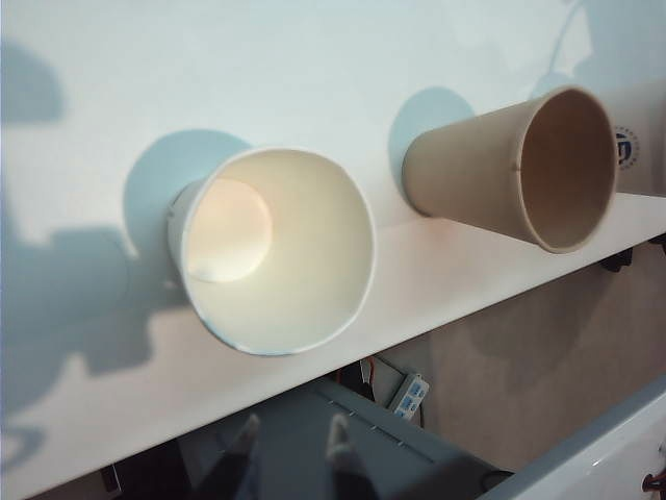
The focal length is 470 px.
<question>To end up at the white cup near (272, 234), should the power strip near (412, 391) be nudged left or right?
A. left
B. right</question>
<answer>A. left</answer>
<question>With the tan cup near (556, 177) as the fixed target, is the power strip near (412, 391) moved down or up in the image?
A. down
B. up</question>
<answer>B. up</answer>
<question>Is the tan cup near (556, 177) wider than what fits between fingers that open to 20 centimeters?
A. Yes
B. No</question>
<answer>B. No</answer>
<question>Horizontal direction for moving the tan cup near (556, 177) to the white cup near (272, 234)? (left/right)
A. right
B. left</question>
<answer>B. left</answer>
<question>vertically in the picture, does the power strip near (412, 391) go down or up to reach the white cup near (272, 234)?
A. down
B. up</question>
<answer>B. up</answer>
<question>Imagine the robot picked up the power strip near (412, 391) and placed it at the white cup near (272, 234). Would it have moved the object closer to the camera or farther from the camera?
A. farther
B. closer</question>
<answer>B. closer</answer>
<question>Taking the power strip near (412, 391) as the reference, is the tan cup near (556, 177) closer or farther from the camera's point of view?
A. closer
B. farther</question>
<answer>A. closer</answer>
